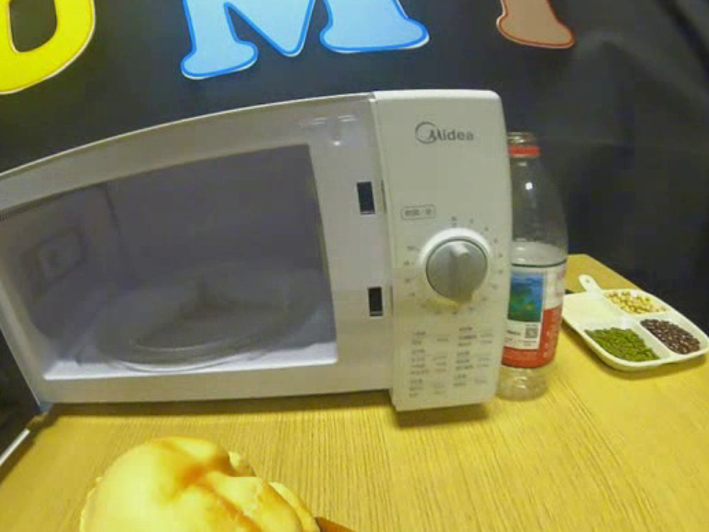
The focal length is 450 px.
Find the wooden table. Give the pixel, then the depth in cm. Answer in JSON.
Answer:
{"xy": [575, 499], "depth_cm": 22.0}

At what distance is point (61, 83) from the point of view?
563mm

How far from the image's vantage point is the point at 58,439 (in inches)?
11.02

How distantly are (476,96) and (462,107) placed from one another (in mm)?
12

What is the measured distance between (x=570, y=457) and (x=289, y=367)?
0.213 m

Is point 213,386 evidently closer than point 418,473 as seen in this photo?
No

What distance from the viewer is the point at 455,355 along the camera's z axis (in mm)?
291

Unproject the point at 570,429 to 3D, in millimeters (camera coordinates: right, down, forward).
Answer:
(169, 123, 288)

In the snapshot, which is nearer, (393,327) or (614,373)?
(393,327)

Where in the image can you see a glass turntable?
(197, 327)

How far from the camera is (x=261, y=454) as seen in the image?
0.893 feet

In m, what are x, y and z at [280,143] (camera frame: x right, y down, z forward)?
(-0.037, -0.080, 0.245)

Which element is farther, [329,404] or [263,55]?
[263,55]

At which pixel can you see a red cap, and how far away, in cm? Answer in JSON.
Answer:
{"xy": [525, 151], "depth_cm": 28.1}

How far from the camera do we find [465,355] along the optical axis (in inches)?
11.46

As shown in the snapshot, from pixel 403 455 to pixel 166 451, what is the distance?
0.215m

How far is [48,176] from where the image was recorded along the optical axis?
23.6 cm

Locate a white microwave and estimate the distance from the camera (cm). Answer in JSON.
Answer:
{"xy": [423, 252], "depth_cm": 26.0}

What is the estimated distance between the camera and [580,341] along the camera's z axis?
1.345 ft

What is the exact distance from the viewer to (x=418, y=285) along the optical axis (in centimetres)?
26.9

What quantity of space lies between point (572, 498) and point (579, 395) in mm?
123
